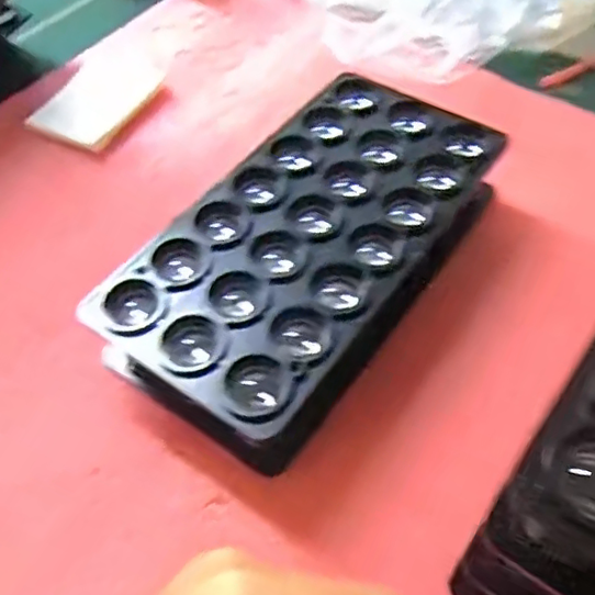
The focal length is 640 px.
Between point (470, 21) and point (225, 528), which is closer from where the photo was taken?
point (225, 528)

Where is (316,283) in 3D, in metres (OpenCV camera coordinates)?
(0.008, -0.006, 0.266)

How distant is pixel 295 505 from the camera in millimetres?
249

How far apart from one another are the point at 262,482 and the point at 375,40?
278 mm

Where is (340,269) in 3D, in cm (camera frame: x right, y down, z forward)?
(1.8, -1.2, 27.0)

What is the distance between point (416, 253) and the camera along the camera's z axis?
27.1cm

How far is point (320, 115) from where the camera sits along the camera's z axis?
326 mm

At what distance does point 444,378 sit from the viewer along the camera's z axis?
273mm

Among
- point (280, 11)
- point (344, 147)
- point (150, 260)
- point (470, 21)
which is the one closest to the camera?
point (150, 260)

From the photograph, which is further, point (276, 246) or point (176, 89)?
point (176, 89)

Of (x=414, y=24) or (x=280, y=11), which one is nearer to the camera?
(x=414, y=24)

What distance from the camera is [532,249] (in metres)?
0.313

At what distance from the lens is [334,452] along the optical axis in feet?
0.852

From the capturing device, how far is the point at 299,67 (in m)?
0.418

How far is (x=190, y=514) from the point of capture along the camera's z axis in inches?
9.74

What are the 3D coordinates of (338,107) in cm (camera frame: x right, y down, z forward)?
(2.1, -9.7, 32.8)

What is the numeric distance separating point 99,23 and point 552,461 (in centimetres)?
48.1

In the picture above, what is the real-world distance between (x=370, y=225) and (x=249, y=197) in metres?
0.058

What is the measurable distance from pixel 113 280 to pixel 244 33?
24.9 cm

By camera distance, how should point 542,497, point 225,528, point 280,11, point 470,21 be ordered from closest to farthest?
point 542,497
point 225,528
point 470,21
point 280,11

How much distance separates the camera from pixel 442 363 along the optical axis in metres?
0.277

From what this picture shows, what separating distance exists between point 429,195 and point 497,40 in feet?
0.487

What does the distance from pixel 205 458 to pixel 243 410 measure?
4.1 centimetres
